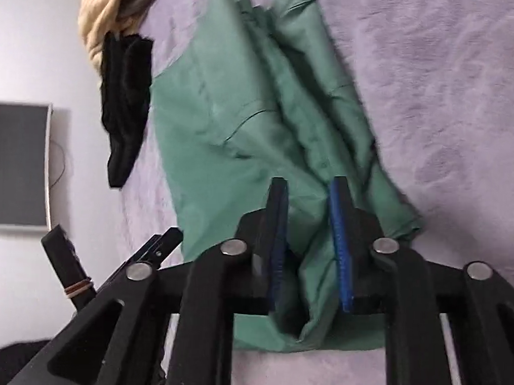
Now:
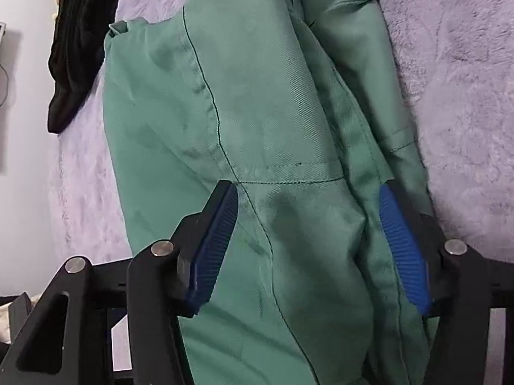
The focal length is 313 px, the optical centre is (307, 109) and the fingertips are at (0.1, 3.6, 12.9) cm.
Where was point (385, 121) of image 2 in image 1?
[322, 77]
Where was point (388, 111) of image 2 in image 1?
[324, 71]
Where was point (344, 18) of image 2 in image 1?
[293, 19]
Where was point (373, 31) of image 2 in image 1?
[309, 23]
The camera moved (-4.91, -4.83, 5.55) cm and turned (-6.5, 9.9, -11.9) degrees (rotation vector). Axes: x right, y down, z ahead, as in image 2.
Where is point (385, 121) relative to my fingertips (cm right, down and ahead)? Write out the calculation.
Match in image 1: (322, 77)
Lens distortion: small
Without the rotation = (322, 77) rotated by (6.5, -9.9, 11.9) degrees = (278, 39)
Disparity in x = 278 - 385 = -107 px
Pixels from centre = 278 - 307 = -29 px
Depth = (focal length * move right - pixels from centre * move ahead) / disparity = (313 * (-4.91) - (-29) * 5.55) / (-107) = (-1536.83 - (-160.95)) / (-107) = -1375.88 / (-107) = 12.9 cm
Right of the camera = (x - centre x) * depth / focal length = (385 - 307) * 12.9 / 313 = 3.2 cm
Down from the camera = (y - centre y) * depth / focal length = (121 - 109) * 12.9 / 313 = 0.5 cm
From the fingertips = (right, down, depth) - fingertips = (3.2, 0.5, 12.9) - (0.1, 3.6, 12.9) = (3.1, -3.1, 0.0) cm
Would closing now pinch that exact spot? no
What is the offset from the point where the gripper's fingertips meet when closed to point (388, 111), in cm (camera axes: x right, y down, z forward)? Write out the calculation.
Match in image 1: (324, 71)
Lens distortion: small
Without the rotation = (324, 71) rotated by (6.5, -9.9, 11.9) degrees = (281, 33)
Disparity in x = 281 - 388 = -107 px
Pixels from centre = 281 - 307 = -26 px
Depth = (focal length * move right - pixels from centre * move ahead) / disparity = (313 * (-4.91) - (-26) * 5.55) / (-107) = (-1536.83 - (-144.3)) / (-107) = -1392.53 / (-107) = 13.0 cm
Right of the camera = (x - centre x) * depth / focal length = (388 - 307) * 13.0 / 313 = 3.4 cm
Down from the camera = (y - centre y) * depth / focal length = (111 - 109) * 13.0 / 313 = 0.1 cm
From the fingertips = (right, down, depth) - fingertips = (3.4, 0.1, 13.0) - (0.1, 3.6, 12.9) = (3.3, -3.5, 0.1) cm
Would closing now pinch that exact spot? no
